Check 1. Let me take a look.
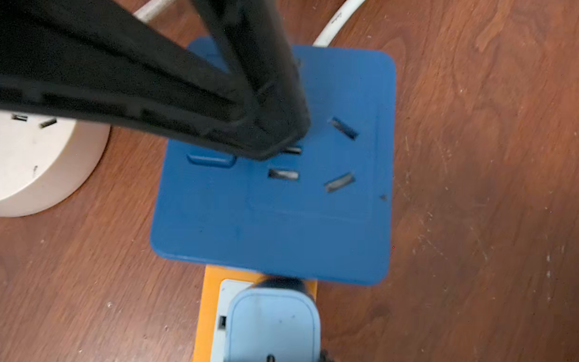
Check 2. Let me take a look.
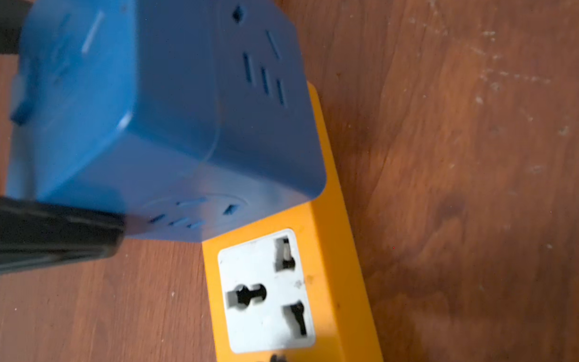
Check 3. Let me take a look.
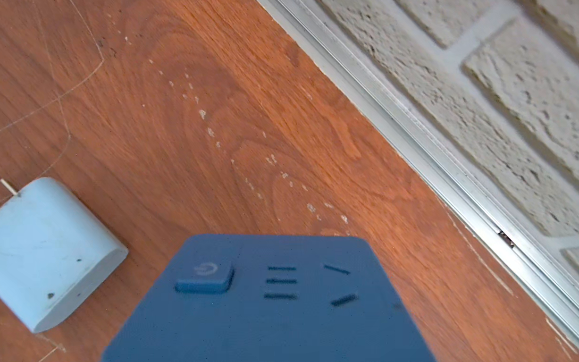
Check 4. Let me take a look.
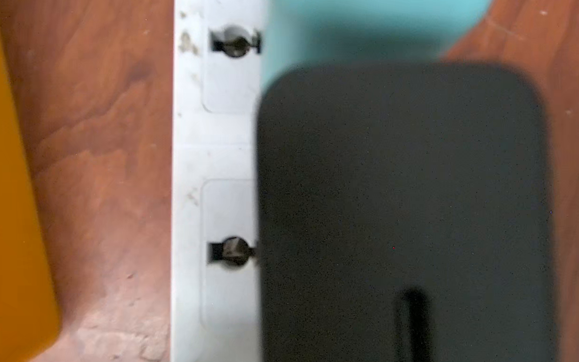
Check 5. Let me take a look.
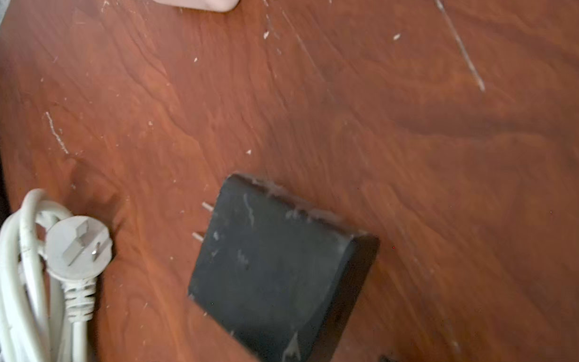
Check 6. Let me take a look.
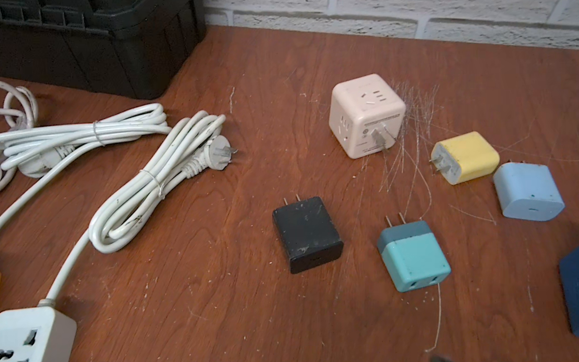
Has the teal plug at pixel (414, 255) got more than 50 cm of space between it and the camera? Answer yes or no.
no
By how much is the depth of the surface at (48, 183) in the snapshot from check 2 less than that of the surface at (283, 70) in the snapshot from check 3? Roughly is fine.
14 cm
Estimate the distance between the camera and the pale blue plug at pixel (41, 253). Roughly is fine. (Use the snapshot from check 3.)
12 cm
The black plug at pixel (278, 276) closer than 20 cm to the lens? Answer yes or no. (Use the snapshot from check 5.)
yes
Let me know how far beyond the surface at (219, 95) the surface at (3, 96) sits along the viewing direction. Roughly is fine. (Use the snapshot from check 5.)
15 cm
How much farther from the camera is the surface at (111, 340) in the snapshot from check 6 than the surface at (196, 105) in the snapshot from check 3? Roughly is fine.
5 cm
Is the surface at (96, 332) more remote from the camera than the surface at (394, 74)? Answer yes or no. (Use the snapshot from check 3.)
no
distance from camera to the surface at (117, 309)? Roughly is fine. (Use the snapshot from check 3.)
15 cm
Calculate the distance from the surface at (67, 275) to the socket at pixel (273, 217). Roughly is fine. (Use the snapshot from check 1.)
14 cm
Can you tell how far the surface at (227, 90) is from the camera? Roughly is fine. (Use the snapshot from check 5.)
15 cm
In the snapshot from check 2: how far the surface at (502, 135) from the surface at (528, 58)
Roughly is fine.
2 cm
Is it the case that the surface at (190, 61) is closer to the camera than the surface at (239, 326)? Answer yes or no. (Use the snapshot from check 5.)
no
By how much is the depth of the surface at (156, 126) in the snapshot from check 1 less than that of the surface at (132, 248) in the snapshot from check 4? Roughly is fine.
4 cm
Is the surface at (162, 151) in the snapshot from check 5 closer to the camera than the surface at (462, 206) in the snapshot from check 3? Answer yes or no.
yes
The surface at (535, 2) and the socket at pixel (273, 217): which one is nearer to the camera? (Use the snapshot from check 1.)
the socket at pixel (273, 217)
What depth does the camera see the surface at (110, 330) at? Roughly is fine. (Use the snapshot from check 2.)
19 cm
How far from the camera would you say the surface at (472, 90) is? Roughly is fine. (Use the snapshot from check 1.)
19 cm
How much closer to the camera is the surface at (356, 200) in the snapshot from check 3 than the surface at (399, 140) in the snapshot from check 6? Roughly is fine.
17 cm
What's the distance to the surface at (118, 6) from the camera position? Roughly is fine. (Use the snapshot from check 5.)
20 cm
